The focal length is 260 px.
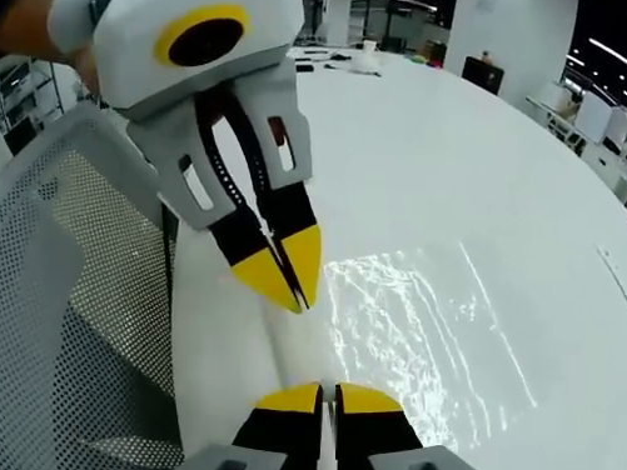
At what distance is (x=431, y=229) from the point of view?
247mm

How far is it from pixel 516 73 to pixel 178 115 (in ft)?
8.402

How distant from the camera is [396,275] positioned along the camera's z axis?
207mm

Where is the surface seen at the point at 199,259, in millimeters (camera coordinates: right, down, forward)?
(-97, 20, 211)

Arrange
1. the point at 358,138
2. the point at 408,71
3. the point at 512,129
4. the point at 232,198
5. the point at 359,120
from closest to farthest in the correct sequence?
the point at 232,198
the point at 358,138
the point at 359,120
the point at 512,129
the point at 408,71

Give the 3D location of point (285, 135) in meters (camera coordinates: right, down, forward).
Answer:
(-0.013, -0.048, 0.121)

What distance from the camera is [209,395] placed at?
0.449 ft

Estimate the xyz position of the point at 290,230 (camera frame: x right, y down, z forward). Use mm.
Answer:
(-11, -2, 134)

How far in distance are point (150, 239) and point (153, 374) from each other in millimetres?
130

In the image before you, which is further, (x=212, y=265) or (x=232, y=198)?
(x=212, y=265)

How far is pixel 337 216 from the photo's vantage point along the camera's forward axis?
252 millimetres

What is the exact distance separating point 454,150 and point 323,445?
440 mm

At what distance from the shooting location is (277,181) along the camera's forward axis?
12.6cm

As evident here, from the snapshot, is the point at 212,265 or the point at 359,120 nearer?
the point at 212,265

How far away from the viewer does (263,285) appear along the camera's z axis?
13.5 cm

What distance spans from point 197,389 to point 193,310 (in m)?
0.060

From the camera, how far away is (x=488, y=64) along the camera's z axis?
1.495 m

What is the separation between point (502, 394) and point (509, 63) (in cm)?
252.6

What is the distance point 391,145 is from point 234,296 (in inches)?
12.01

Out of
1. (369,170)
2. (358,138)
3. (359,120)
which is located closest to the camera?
(369,170)

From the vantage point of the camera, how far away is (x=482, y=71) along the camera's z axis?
1.559 m

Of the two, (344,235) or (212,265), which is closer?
(212,265)

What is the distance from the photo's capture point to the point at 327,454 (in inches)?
4.54
